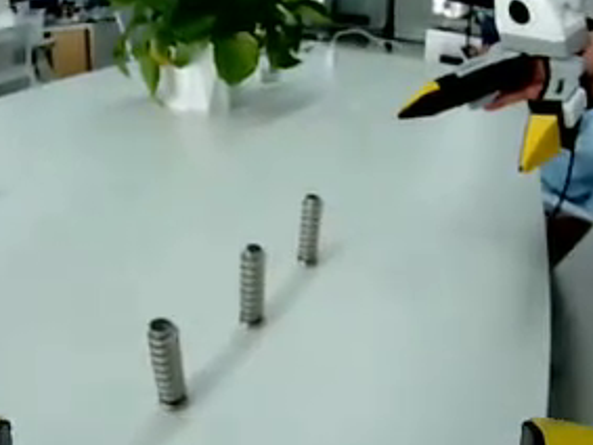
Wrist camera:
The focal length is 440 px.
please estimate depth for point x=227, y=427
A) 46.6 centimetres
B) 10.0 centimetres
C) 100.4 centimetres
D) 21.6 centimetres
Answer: D
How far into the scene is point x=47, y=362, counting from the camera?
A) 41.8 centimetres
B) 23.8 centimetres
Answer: B
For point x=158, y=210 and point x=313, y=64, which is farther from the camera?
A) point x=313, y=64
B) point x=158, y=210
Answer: A
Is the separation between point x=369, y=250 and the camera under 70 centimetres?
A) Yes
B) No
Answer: A
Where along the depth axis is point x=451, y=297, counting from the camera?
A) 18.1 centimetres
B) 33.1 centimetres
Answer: B
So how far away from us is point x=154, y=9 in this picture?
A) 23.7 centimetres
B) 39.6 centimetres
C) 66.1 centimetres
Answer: C
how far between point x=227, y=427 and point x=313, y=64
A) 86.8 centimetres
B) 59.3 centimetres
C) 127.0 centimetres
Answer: C
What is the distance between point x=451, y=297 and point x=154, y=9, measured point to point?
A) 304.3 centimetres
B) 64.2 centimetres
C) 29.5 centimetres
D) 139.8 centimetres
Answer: B
